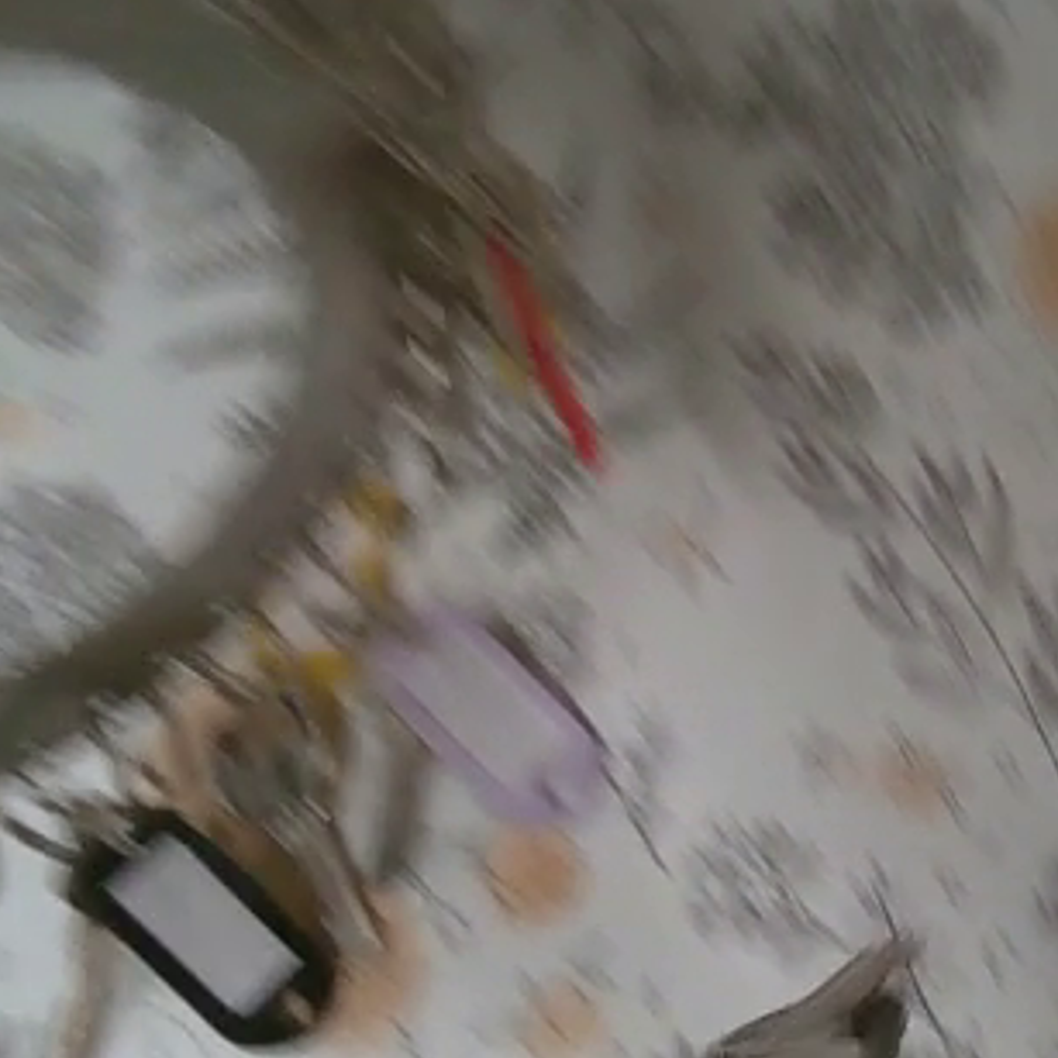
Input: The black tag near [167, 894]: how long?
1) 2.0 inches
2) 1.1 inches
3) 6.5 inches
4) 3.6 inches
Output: 1
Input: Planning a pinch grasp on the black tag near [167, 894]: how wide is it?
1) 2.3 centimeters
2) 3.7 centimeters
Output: 1
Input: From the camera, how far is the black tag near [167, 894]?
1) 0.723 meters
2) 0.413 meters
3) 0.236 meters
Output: 3
